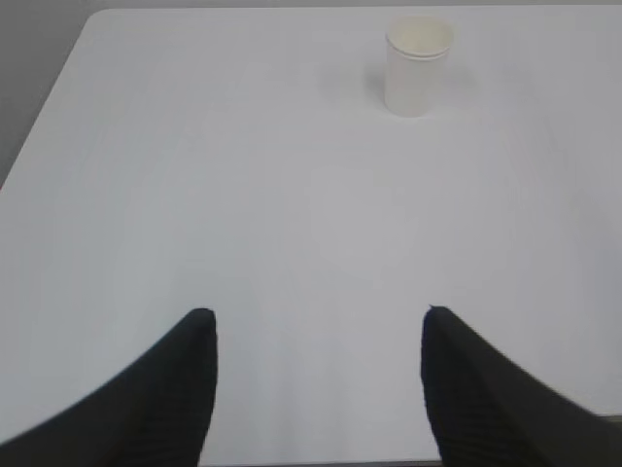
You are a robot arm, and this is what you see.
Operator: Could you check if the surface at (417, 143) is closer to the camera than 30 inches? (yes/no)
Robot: yes
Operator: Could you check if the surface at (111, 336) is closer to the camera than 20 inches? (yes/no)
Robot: yes
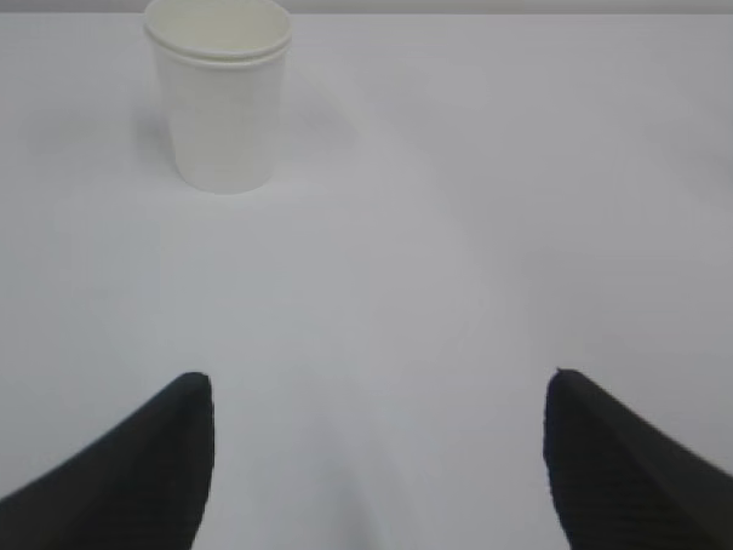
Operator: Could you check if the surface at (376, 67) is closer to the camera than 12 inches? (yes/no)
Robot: no
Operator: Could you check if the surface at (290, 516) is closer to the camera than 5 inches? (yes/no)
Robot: no
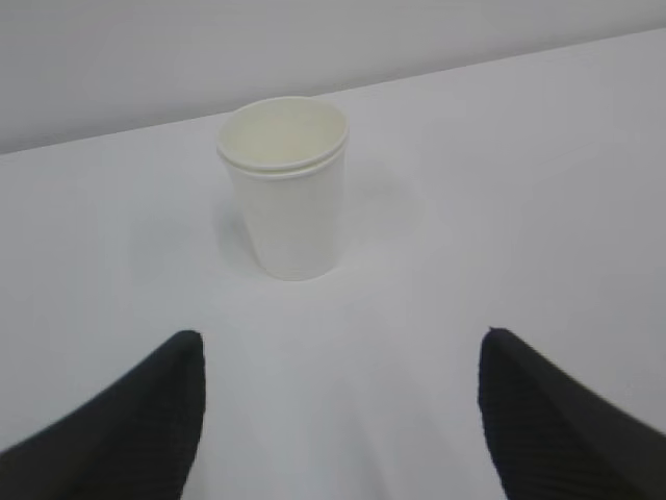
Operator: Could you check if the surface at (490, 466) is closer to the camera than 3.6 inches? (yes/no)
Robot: no
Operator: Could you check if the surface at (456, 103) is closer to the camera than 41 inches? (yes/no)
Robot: yes
